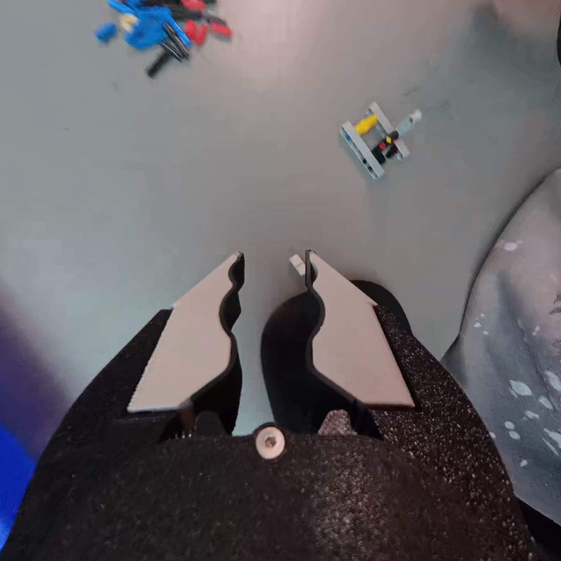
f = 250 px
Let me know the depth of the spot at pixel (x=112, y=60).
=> Depth: 18.1 centimeters.
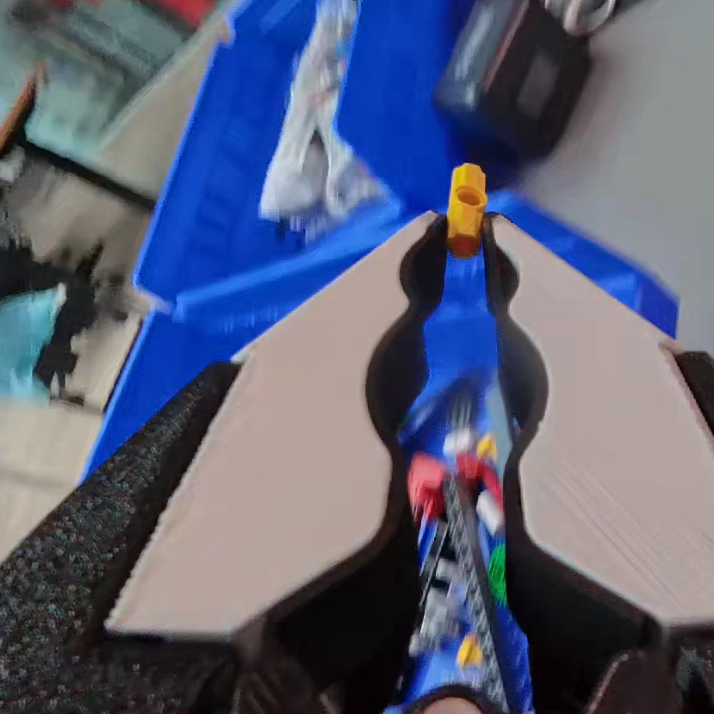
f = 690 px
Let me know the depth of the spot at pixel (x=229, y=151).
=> Depth: 55.1 centimeters.
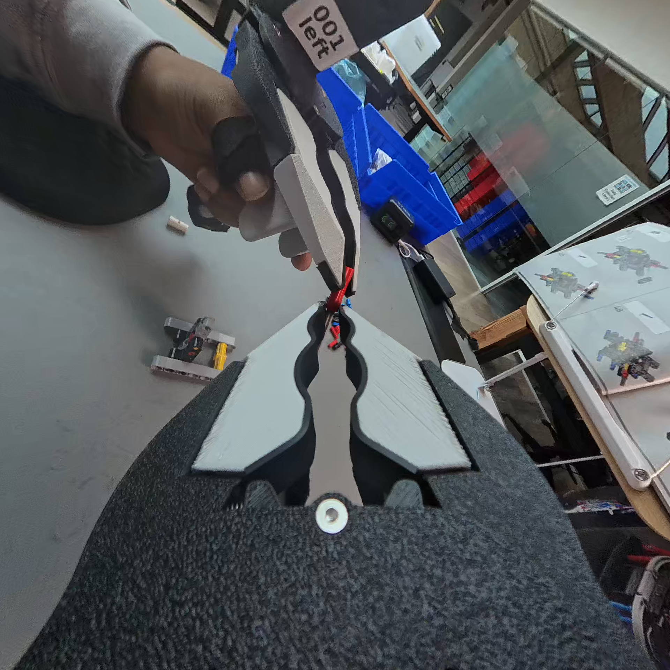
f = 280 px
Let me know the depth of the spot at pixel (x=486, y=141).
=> Depth: 445.0 centimeters.
